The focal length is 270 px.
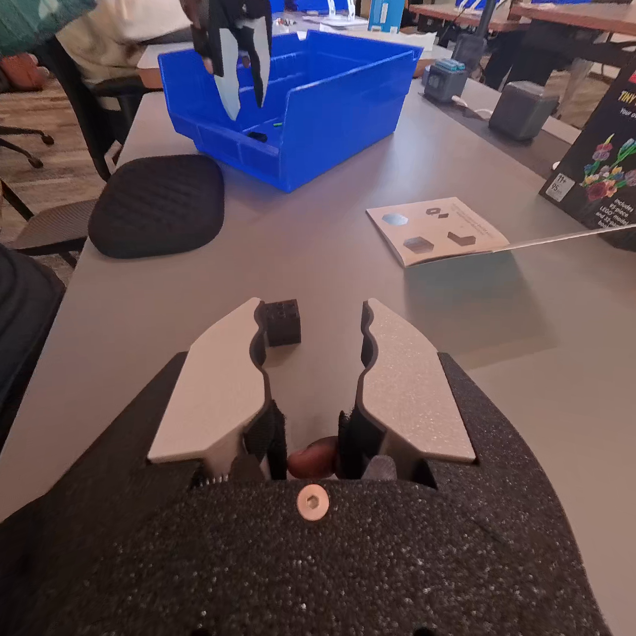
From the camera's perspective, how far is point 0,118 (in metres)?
2.303

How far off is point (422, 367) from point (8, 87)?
4.612 metres

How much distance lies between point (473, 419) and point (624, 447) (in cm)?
18.2

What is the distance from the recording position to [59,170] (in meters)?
1.778

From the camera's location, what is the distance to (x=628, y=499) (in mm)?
148

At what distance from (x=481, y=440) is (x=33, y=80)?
15.138 feet

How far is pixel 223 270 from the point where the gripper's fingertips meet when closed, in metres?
0.139

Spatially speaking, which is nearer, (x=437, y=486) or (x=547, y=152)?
(x=437, y=486)

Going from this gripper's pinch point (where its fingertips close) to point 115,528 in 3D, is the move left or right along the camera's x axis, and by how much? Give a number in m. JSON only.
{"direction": "left", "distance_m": 0.036}

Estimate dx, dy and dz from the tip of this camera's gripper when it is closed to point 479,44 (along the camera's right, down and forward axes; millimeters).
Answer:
(302, -500, 351)

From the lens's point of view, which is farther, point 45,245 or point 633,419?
point 45,245

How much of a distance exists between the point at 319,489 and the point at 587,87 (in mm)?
5105

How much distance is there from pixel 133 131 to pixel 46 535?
0.537 meters

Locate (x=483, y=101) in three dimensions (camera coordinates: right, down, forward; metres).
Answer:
(0.346, -0.452, 0.558)

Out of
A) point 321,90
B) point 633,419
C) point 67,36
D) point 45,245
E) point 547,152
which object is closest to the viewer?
point 633,419

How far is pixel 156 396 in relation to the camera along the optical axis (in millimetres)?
75

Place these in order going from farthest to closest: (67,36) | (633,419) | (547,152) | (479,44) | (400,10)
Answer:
(67,36)
(400,10)
(479,44)
(547,152)
(633,419)

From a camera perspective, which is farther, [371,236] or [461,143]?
[461,143]

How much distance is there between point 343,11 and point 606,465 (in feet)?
5.853

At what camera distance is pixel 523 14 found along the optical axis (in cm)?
150.8

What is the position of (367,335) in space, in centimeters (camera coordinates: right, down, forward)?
(1.9, 0.7, 10.1)

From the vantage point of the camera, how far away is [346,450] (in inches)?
4.36

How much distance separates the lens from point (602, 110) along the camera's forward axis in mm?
267

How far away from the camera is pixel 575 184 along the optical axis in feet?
0.989

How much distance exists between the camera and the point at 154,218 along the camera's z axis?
0.871ft

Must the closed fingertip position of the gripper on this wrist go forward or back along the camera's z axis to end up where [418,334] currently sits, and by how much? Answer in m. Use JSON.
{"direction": "back", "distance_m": 0.043}

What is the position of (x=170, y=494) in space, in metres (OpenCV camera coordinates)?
(-0.030, 0.036, 0.054)
